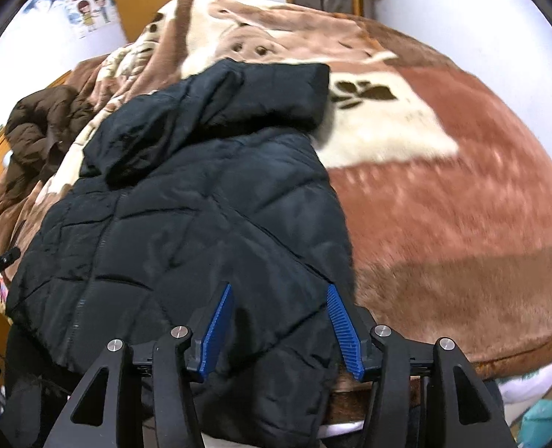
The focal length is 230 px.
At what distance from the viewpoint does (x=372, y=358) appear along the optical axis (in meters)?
0.06

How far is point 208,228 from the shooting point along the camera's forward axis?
0.580 ft

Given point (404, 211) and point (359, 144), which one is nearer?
point (404, 211)

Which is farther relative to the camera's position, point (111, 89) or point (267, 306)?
point (111, 89)

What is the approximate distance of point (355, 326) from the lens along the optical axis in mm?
75

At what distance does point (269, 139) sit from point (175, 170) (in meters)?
0.12

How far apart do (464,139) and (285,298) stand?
0.993 ft

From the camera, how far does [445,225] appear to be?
16.6cm

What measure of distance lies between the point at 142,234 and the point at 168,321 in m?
0.10

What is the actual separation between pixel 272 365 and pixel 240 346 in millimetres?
22

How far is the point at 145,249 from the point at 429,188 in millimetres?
283

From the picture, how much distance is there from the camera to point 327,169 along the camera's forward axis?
255mm

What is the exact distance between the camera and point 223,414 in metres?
0.09

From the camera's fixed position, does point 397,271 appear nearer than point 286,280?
No

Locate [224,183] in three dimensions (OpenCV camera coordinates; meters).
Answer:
(-0.048, -0.038, 0.208)

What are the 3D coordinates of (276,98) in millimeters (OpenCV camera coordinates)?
(0, -159, 256)

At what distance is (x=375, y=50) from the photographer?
437 millimetres

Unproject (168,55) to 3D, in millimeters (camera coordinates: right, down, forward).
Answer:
(-354, -554, 529)

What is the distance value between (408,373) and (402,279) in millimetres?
119

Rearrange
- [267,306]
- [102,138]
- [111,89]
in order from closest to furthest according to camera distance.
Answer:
[267,306] → [102,138] → [111,89]

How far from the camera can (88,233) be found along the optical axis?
22.1cm

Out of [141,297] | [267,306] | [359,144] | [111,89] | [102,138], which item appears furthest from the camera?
[111,89]

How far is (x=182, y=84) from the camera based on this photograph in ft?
0.94
